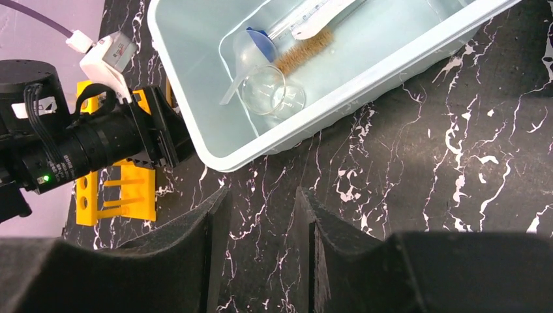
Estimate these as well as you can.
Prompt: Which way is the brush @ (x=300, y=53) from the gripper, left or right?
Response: Right

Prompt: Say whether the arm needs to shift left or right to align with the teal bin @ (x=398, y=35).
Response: Right

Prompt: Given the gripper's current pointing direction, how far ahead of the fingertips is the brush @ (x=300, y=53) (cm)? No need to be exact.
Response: 25 cm

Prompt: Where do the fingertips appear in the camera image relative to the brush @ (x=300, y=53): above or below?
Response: Below

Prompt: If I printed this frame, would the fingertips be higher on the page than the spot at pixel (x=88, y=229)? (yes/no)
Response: Yes

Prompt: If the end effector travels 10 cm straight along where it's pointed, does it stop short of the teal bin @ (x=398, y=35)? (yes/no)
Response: Yes

